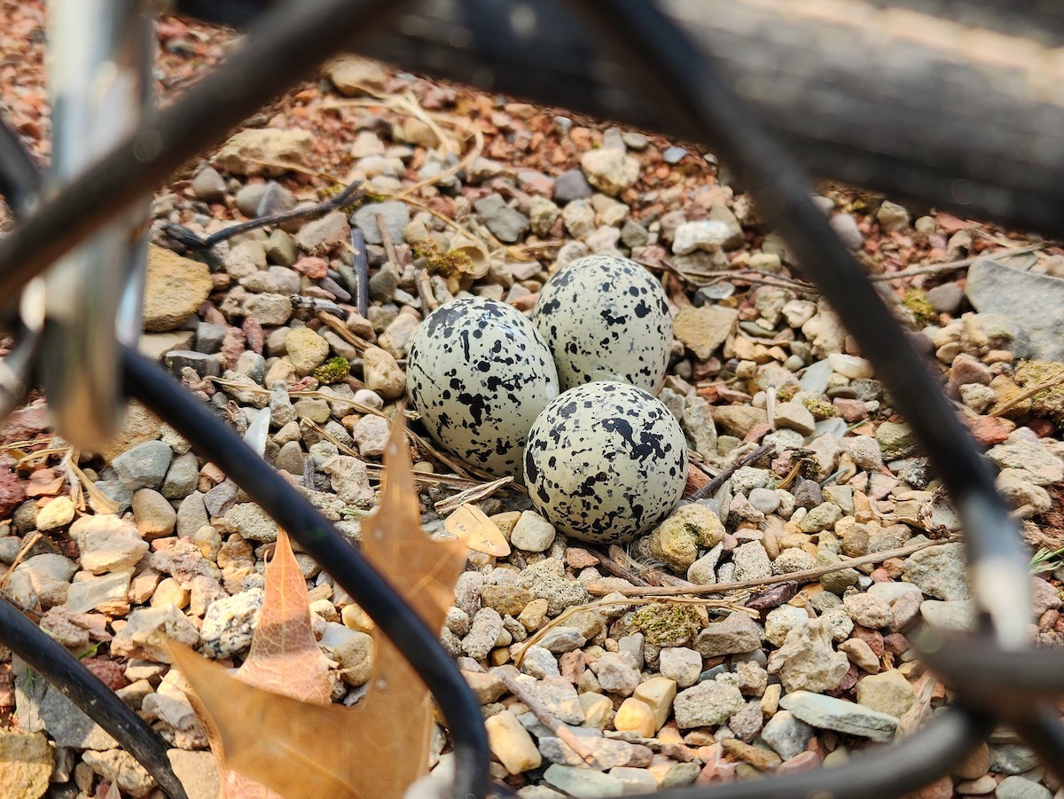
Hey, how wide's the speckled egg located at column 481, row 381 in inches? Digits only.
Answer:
1.2
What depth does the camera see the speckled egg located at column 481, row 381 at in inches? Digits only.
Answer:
12.0
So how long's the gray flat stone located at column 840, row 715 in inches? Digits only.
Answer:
0.8
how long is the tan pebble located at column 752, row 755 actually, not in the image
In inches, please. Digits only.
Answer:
0.4
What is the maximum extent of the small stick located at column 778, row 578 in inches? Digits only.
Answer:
2.9
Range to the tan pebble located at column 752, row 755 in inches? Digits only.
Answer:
10.1
